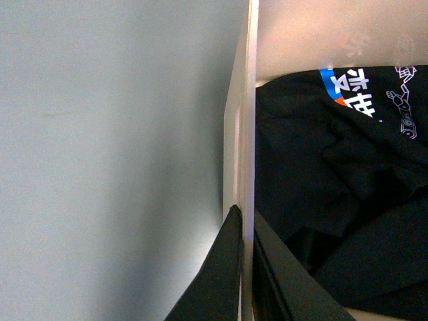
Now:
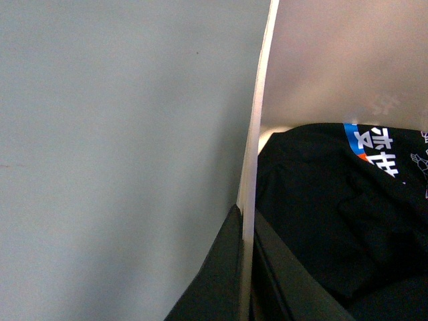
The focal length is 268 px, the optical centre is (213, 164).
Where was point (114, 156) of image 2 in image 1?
[65, 124]
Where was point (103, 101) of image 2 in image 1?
[28, 66]
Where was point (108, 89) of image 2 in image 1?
[27, 49]
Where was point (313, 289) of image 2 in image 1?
on the gripper
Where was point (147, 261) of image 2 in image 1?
[137, 217]
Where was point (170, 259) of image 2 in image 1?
[158, 209]
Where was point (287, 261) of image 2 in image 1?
on the gripper
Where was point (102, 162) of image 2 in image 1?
[55, 134]
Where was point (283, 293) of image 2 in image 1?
on the gripper
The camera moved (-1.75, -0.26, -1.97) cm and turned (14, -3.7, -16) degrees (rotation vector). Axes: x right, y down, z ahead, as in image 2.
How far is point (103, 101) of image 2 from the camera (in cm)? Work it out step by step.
Match in image 1: (28, 66)
Lens distortion: small
Without the rotation = (28, 66) rotated by (-14, 3.7, 16) degrees = (86, 98)
Parallax in x = 86 − 103 = -17 px
Pixels from centre = 86 − 213 = -127 px
Depth = (focal length × move right − pixels from centre × move ahead) / parallax = (268 × (-1.75) − (-127) × (-1.97)) / (-17) = (-469 − 250.19) / (-17) = -719.19 / (-17) = 42.3 cm
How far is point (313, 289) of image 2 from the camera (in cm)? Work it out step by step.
Match in image 1: it moves with the camera, so can't triangulate
Depth by eye ≈ 6.3 cm
